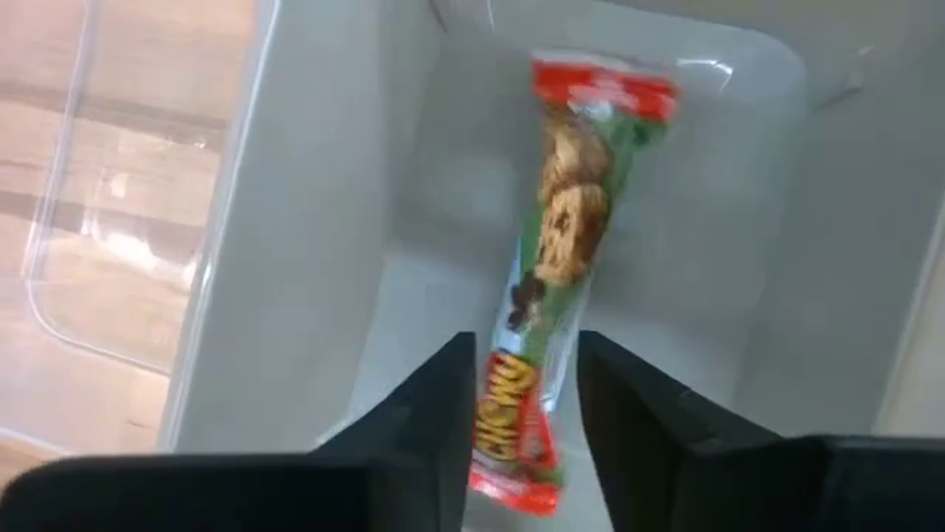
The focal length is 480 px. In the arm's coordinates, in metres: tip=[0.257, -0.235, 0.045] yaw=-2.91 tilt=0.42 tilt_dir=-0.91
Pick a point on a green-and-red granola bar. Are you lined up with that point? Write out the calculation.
Green-and-red granola bar: pixel (558, 253)
Where the gripper would land: (528, 341)
Gap right in the image ≈ 0.007 m
Gap up in the image ≈ 0.022 m
Image right, in the arm's axes = (cos(yaw), sin(yaw)) = (cos(-2.91), sin(-2.91)) = (-0.973, -0.230)
Image up, in the arm's axes = (-sin(yaw), cos(yaw)) = (0.230, -0.973)
Move = gap right * image right + gap up * image up = 0.007 * (-0.973, -0.230) + 0.022 * (0.230, -0.973) = (-0.002, -0.023) m
Target = tip + move = (0.257, -0.235) + (-0.002, -0.023) = (0.255, -0.258) m
Distance to move = sqrt((-0.002)^2 + (-0.023)^2) = 0.023 m
Lined up (within 0.02 m)? 0.023 >= 0.02, so no
